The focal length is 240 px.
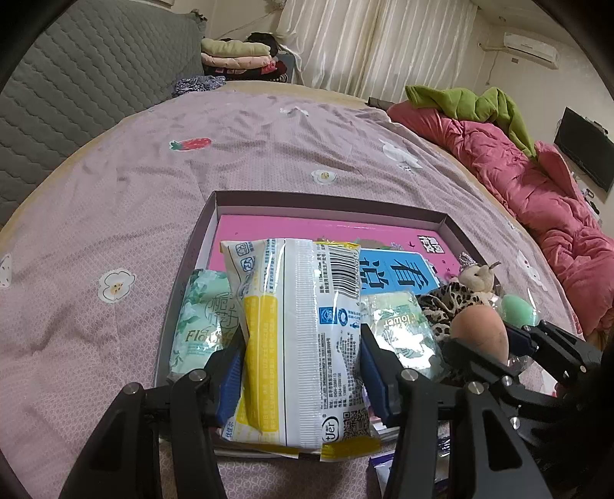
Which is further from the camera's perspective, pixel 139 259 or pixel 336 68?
pixel 336 68

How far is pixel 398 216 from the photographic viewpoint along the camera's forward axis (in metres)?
0.274

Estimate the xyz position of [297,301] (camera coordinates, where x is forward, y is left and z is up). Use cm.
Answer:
(9.9, 0.3, -1.4)

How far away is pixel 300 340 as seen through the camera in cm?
9.1

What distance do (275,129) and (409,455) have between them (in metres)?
0.497

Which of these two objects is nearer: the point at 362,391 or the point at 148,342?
the point at 362,391

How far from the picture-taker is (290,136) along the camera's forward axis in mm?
403

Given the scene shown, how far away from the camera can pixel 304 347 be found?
0.090 metres

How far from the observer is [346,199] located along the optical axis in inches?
9.99

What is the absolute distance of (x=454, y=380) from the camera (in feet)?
0.415

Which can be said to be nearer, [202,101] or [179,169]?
[179,169]

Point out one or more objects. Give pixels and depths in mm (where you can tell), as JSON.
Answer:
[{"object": "pink book", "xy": [307, 234]}, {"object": "pink quilt", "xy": [537, 200]}, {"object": "white-and-yellow tissue pack", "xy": [302, 326], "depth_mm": 94}, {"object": "shallow purple box", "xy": [329, 200], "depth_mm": 251}]

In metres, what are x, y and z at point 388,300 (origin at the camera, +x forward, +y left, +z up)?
(0.154, -0.058, -0.022)

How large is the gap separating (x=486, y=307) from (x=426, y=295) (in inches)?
2.46

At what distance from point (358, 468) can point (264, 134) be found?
1.568ft

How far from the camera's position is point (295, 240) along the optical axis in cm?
11.4

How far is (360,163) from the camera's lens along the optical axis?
1.236ft

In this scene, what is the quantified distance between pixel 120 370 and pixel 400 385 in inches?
6.62
